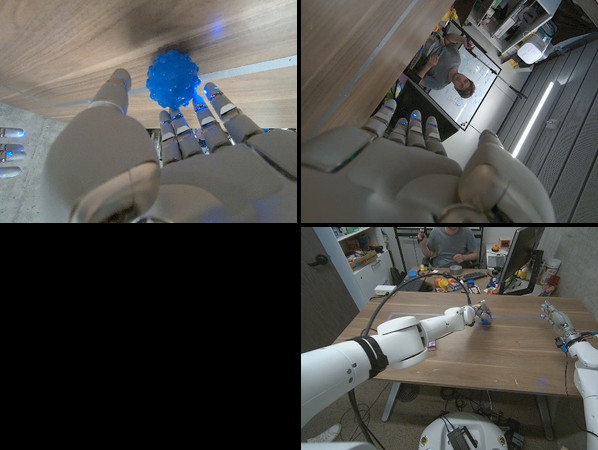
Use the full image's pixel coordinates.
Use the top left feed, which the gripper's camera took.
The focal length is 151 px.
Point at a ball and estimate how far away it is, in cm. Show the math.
Position in the image: (172, 78)
Opposite edges: (146, 84), (199, 76)
Span in the image = √((199 - 146)² + (84 - 76)²) = 54 px
True span ≈ 6.2 cm
Depth = focal length · true span / span in the image = 151 · 6.2 / 54 = 17.3 cm
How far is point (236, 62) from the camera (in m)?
0.20
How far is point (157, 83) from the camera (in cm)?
17.4
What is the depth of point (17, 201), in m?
0.60
